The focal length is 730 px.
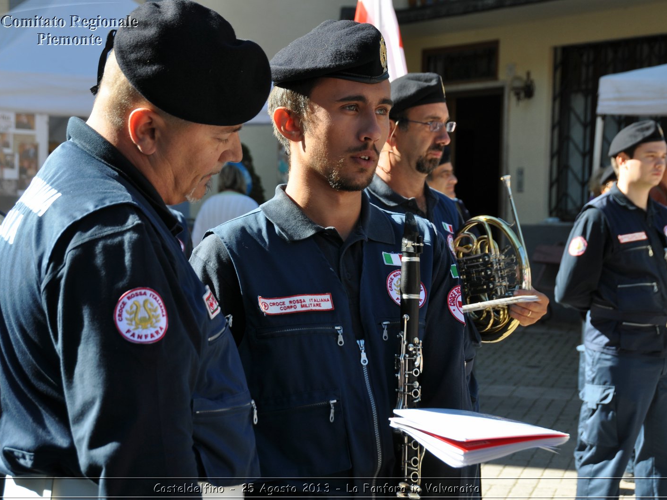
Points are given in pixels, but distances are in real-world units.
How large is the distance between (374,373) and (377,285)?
0.26 metres

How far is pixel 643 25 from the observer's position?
10666 millimetres

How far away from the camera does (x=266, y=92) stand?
165 centimetres

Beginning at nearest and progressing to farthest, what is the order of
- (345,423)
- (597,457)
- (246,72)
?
(246,72), (345,423), (597,457)

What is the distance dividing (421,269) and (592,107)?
10229 millimetres

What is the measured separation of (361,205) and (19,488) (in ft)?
4.14

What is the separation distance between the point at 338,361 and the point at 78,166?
89cm

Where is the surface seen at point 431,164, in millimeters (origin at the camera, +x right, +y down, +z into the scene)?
(517, -450, 3835)

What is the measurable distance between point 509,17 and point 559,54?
998 millimetres

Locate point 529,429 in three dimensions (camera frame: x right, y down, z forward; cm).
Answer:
(47, 43, 174)

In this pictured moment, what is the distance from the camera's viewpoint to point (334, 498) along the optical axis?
6.29 feet

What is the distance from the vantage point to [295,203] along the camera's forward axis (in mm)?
2217

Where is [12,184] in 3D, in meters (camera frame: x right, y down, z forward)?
(-3.01, -0.62, 6.76)

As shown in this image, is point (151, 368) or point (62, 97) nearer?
point (151, 368)

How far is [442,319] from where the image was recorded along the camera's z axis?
220 cm

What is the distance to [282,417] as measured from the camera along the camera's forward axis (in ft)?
6.39

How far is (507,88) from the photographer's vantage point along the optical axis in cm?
1209

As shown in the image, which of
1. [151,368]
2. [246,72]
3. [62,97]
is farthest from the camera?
[62,97]

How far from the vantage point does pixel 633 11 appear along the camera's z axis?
10.7 metres

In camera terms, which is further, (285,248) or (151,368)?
(285,248)

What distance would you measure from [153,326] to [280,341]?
706mm

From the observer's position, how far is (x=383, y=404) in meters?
2.02
